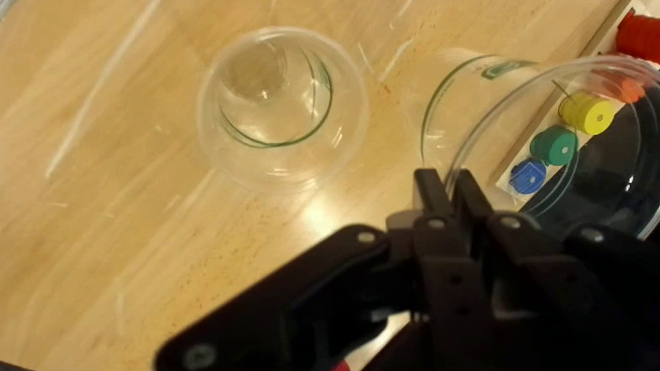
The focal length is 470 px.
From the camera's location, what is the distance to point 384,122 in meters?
0.415

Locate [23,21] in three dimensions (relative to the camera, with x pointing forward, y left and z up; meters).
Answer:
(0.306, 0.186, 0.100)

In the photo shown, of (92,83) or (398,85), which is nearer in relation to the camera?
(92,83)

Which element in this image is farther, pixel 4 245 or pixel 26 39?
pixel 4 245

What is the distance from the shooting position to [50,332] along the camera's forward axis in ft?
1.356

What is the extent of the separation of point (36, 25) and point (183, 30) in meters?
0.085

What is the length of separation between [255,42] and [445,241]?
0.267m

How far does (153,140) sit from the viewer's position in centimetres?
36.3

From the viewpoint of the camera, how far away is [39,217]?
366 millimetres

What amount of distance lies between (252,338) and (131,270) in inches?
13.97

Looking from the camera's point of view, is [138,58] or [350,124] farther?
[350,124]

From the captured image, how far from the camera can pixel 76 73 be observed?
327 mm

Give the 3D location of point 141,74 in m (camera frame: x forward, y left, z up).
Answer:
(0.339, 0.129, 0.077)

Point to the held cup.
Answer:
[482,113]

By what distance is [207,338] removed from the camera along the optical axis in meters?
0.090

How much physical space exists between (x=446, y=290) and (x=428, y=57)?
336 millimetres

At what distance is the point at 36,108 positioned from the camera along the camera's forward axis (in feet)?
1.084

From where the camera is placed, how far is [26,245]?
1.222 ft
